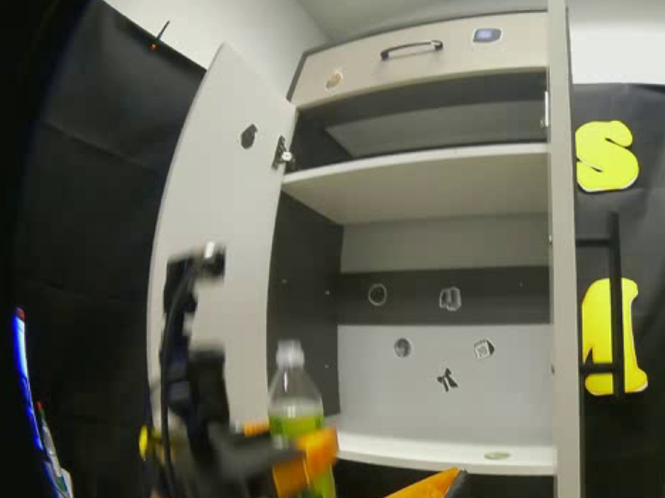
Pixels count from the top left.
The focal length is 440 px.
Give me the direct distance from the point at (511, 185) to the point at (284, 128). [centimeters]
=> About 44.3 cm
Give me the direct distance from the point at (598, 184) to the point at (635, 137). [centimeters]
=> About 18.8 cm
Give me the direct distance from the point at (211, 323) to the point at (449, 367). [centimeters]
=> About 44.8 cm
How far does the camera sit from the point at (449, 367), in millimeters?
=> About 744 mm
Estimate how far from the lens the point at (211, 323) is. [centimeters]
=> About 62.5 cm
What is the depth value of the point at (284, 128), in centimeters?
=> About 77.7 cm
